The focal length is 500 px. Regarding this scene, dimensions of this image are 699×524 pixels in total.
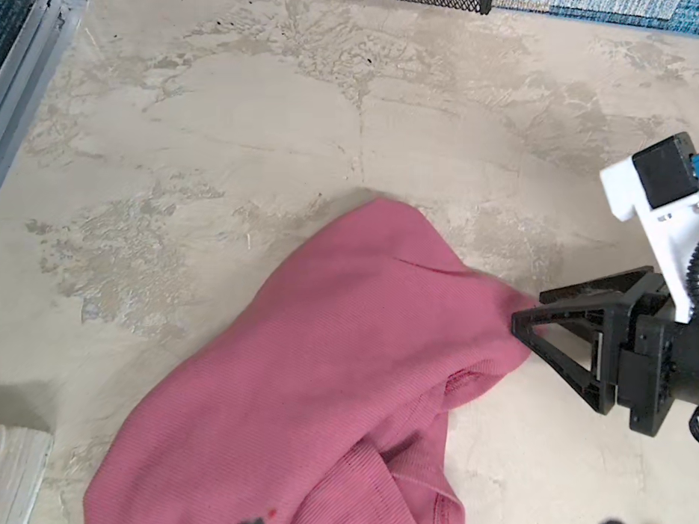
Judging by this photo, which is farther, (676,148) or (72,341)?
(72,341)

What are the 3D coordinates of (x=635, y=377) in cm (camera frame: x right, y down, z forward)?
(15.6, 5.9, 25.1)

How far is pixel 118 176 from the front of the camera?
42.2cm

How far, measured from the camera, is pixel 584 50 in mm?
467

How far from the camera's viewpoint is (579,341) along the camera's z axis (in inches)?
13.55

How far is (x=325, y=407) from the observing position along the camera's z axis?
0.960 feet

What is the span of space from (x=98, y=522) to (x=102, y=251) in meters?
0.178

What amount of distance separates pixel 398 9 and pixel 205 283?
0.309m

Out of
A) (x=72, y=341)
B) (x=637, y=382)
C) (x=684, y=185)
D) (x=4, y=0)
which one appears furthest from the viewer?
(x=4, y=0)

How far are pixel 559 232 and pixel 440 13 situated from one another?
24.4 centimetres

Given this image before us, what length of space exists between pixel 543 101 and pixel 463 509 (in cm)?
33.3

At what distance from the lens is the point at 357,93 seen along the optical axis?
0.451 metres

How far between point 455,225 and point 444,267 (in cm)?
5.4

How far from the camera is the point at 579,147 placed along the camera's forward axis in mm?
420

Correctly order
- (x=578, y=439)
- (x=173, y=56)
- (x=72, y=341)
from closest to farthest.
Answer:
1. (x=578, y=439)
2. (x=72, y=341)
3. (x=173, y=56)

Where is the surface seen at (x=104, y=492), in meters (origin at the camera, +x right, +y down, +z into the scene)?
(-0.125, 0.114, 0.291)

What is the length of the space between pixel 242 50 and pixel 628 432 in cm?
43.2

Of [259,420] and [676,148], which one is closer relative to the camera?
[676,148]

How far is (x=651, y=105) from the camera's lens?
43.7 centimetres

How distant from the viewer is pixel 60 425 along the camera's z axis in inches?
13.72

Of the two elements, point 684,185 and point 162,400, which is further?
point 162,400

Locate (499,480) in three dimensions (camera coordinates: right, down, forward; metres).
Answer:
(0.100, 0.135, 0.320)

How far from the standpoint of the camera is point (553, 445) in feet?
1.067
